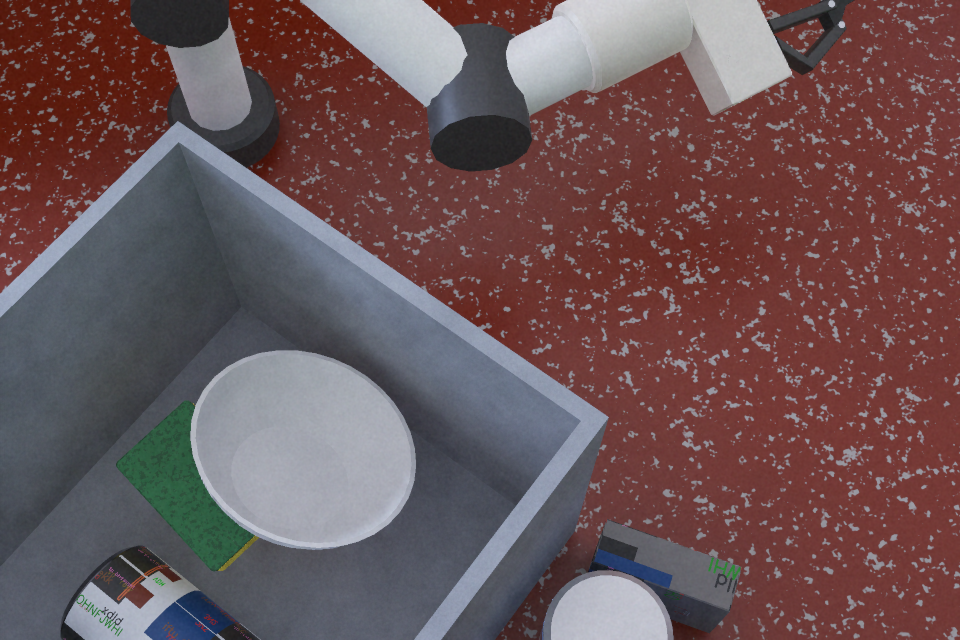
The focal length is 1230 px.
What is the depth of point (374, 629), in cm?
80.3
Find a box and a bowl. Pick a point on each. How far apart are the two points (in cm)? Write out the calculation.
Box: pixel (670, 574), depth ≈ 75.3 cm
Bowl: pixel (302, 449), depth ≈ 76.7 cm
Difference across the image ≈ 23.8 cm
Depth difference = 76.7 − 75.3 = 1.4 cm
Total distance = √(difference across the image² + depth difference²) = √(23.8² + 1.4²) = 23.8 cm
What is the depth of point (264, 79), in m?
0.950
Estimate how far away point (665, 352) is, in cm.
89.1
